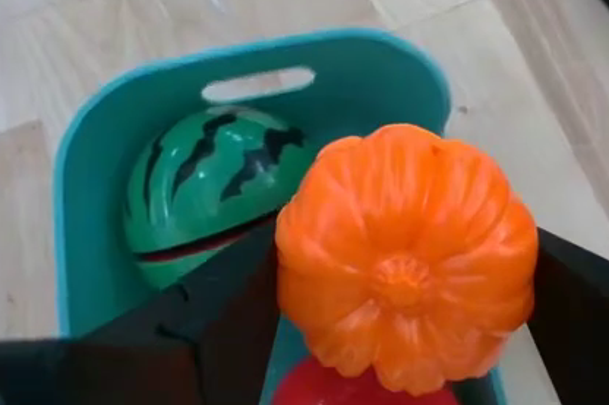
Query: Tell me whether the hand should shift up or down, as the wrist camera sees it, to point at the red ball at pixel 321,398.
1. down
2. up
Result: 1. down
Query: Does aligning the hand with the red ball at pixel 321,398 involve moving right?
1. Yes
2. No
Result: 2. No
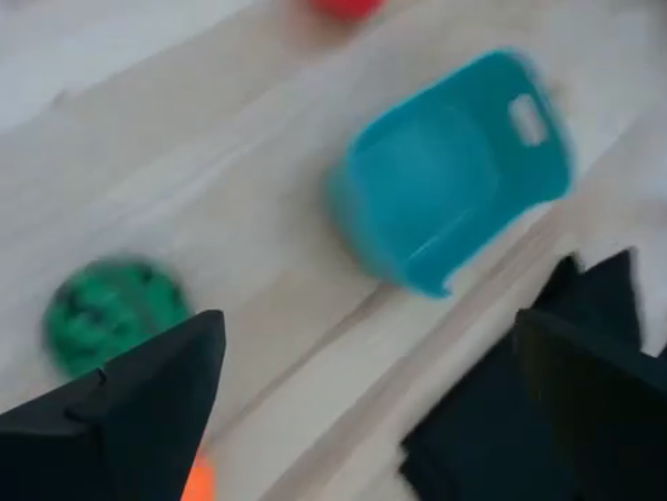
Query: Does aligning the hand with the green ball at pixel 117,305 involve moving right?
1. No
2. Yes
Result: 1. No
